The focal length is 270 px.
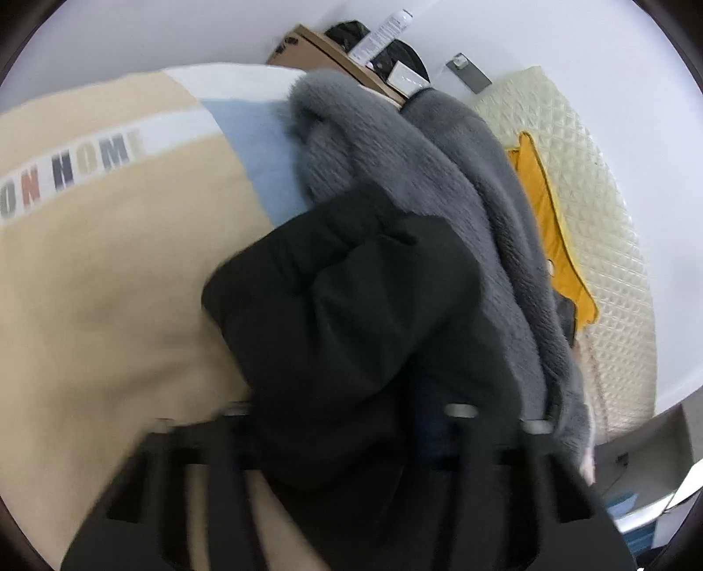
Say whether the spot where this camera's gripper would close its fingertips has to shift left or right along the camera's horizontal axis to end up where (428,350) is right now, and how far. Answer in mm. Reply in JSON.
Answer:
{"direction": "right", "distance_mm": 33}

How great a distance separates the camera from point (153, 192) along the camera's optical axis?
10.9 centimetres

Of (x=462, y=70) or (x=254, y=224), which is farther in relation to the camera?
(x=462, y=70)

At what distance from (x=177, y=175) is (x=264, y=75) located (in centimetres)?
19.1

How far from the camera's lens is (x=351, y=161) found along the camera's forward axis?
0.566 feet

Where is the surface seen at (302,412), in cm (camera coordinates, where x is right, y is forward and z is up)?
(-1.5, 8.4, -4.1)

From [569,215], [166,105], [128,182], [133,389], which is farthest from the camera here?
[569,215]

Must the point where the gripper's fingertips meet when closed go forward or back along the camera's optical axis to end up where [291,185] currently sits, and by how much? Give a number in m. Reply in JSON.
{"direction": "forward", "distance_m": 0.051}

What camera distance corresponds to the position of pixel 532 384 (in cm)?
24.1

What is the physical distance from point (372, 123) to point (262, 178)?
0.302ft

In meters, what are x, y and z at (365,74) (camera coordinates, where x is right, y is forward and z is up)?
(0.044, 0.513, 0.534)

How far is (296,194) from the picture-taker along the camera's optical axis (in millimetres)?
181

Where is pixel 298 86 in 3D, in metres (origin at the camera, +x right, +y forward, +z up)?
(-0.042, 0.177, 0.172)

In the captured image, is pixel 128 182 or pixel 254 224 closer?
pixel 128 182

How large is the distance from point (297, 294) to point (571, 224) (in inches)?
36.08

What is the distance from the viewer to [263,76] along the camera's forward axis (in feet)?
0.697

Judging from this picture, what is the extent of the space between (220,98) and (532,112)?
0.866m

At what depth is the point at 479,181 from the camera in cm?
24.9

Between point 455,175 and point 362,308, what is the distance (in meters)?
0.203

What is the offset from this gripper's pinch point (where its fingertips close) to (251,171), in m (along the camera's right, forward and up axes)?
(-0.064, 0.031, 0.115)

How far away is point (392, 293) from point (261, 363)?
0.050 m

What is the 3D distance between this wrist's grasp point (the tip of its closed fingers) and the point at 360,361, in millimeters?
46

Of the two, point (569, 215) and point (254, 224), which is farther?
point (569, 215)

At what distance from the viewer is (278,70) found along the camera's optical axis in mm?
231

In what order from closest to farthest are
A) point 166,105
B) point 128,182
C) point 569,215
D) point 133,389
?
point 133,389
point 128,182
point 166,105
point 569,215

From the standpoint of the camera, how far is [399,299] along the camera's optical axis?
0.091 meters

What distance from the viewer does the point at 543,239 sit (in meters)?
0.597
